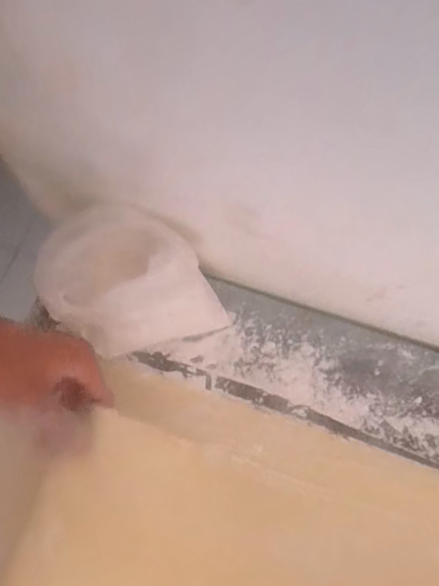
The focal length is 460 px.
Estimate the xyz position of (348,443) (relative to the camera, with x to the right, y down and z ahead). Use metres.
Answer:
(0.119, 0.138, 0.425)

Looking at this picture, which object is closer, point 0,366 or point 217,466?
point 0,366

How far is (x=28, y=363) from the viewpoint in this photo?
34.5cm

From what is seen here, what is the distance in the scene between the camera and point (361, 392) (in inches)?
17.39

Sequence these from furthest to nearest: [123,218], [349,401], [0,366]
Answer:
[349,401] > [123,218] > [0,366]

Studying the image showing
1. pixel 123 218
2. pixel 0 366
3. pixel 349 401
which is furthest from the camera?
pixel 349 401

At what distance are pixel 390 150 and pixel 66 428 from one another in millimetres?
315

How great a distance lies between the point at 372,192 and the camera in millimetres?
330

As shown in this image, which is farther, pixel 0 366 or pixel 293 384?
pixel 293 384

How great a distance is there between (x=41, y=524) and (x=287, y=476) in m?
0.204

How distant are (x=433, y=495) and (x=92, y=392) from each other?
12.13 inches

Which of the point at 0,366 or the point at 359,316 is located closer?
the point at 0,366

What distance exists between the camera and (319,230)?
0.348m

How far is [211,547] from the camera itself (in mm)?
373

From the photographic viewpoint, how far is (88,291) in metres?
0.406

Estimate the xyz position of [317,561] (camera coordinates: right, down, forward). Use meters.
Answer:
(0.080, 0.220, 0.378)

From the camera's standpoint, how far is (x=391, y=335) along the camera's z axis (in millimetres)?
459

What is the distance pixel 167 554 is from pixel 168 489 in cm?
4.7

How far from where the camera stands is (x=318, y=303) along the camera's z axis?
0.460 meters

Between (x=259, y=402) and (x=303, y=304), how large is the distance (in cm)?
10.7

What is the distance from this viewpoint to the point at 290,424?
0.430m

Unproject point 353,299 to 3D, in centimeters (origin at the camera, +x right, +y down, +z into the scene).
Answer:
(12.4, 0.6, 42.9)

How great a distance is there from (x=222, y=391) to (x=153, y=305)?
0.369 feet
